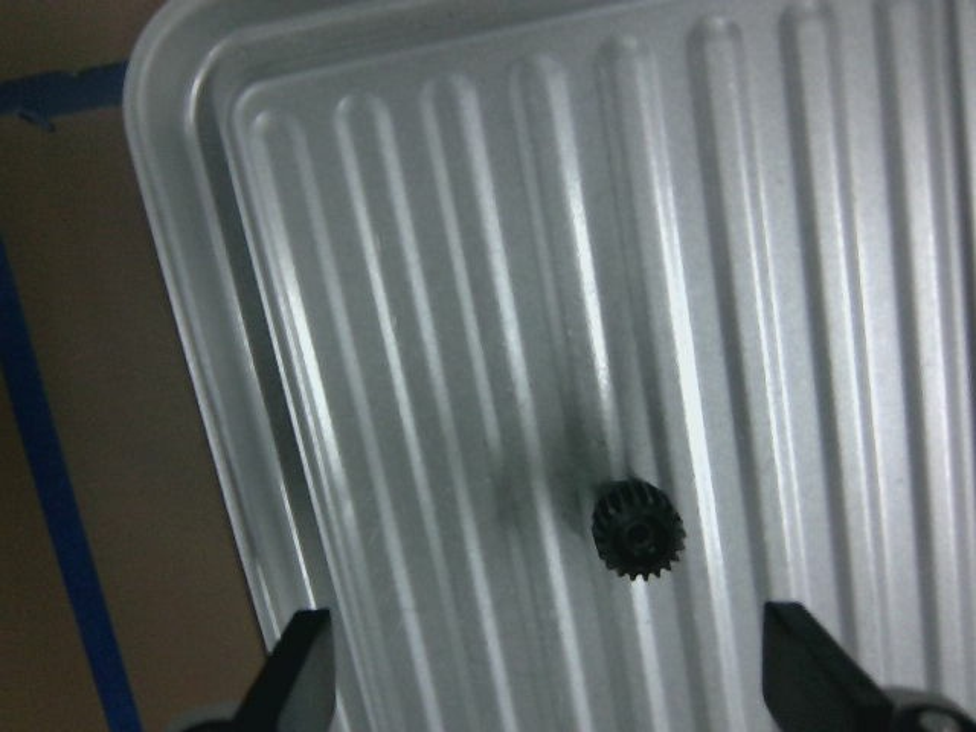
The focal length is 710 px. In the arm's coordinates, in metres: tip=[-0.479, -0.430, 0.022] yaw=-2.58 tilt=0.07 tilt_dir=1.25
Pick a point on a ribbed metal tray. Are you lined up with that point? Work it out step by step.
Ribbed metal tray: at (499, 258)
Spot straight below the gripper: (543, 580)
Error right in the image ≈ -0.010 m
Error up in the image ≈ 0.083 m
Image right, in the arm's axes = (cos(yaw), sin(yaw)) = (cos(-2.58), sin(-2.58)) = (-0.846, -0.533)
Image up, in the arm's axes = (-sin(yaw), cos(yaw)) = (0.533, -0.846)
Move = error right * image right + error up * image up = -0.010 * (-0.846, -0.533) + 0.083 * (0.533, -0.846) = (0.053, -0.065) m
Target = tip + move = (-0.479, -0.430) + (0.053, -0.065) = (-0.426, -0.495) m
Distance to move = sqrt(0.053^2 + (-0.065)^2) = 0.084 m
Lined up (within 0.02 m)? 0.084 >= 0.02, so no
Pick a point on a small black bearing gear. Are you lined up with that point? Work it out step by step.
Small black bearing gear: at (638, 529)
Spot straight below the gripper: (543, 580)
Error right in the image ≈ 0.023 m
Error up in the image ≈ 0.018 m
Image right, in the arm's axes = (cos(yaw), sin(yaw)) = (cos(-2.58), sin(-2.58)) = (-0.846, -0.533)
Image up, in the arm's axes = (-sin(yaw), cos(yaw)) = (0.533, -0.846)
Move = error right * image right + error up * image up = 0.023 * (-0.846, -0.533) + 0.018 * (0.533, -0.846) = (-0.010, -0.027) m
Target = tip + move = (-0.479, -0.430) + (-0.010, -0.027) = (-0.489, -0.457) m
Distance to move = sqrt((-0.010)^2 + (-0.027)^2) = 0.029 m
Lined up (within 0.02 m)? 0.029 >= 0.02, so no
